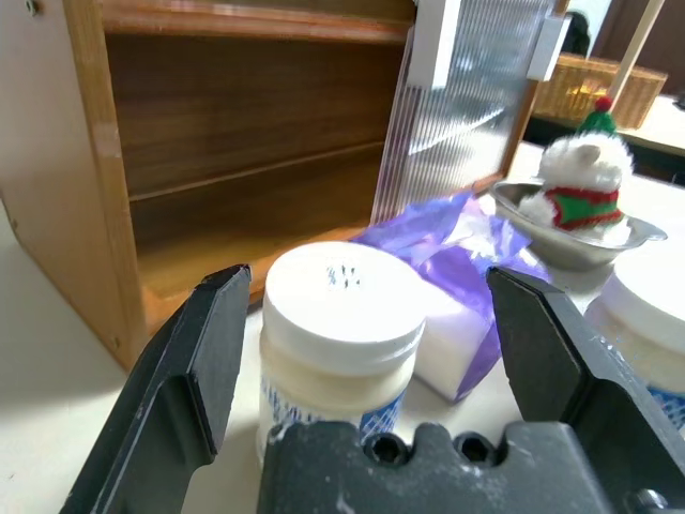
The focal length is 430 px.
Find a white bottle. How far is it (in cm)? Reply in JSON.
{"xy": [344, 315], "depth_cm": 13.1}
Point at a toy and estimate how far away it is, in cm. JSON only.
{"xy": [585, 165], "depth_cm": 36.2}
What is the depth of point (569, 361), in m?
0.074
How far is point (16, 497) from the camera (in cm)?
16.0
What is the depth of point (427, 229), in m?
0.243
